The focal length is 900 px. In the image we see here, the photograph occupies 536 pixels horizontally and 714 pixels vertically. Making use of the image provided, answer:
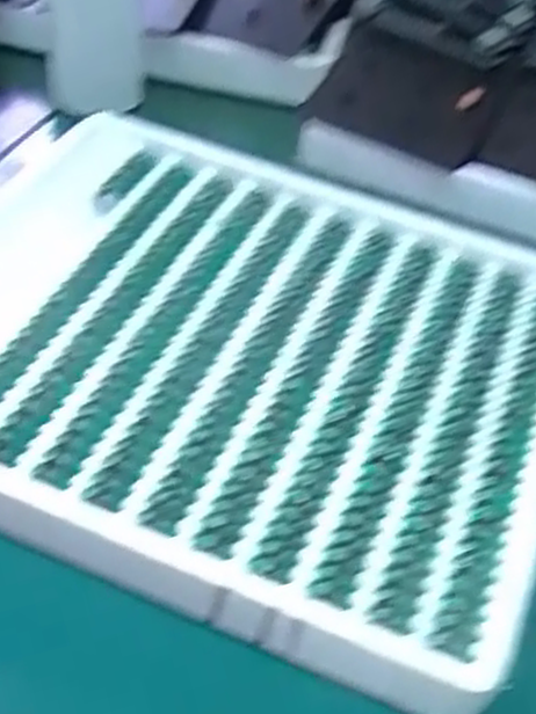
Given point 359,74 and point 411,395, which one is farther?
point 359,74

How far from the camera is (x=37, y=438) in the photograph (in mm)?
389

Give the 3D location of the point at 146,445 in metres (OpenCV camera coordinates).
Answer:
(-0.054, 0.039, 0.396)

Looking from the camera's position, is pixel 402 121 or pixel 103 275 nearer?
pixel 103 275

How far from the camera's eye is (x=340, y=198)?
56.3 cm

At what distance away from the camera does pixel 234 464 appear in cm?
39.6

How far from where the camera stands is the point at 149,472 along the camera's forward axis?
1.265 feet

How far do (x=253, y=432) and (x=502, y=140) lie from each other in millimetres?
322

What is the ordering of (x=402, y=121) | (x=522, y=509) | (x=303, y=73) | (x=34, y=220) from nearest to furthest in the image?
(x=522, y=509), (x=34, y=220), (x=402, y=121), (x=303, y=73)

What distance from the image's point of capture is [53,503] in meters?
0.357

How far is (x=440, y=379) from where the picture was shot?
1.500ft

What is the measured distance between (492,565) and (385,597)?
0.052 metres

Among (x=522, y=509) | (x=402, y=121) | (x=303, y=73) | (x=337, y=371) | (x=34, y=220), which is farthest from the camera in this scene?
(x=303, y=73)

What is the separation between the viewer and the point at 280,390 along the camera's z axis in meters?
0.435

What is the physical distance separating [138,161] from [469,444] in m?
0.274

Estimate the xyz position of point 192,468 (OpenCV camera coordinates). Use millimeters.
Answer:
(-33, 49, 389)

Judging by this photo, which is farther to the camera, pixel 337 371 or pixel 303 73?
pixel 303 73

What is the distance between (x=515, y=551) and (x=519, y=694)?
0.199 feet

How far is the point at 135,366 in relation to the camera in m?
0.433

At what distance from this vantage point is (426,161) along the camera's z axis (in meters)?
0.615

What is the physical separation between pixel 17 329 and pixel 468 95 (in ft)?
1.197

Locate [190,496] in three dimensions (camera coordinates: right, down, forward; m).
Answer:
(-0.033, 0.059, 0.378)

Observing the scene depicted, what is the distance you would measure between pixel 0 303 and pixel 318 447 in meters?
0.173
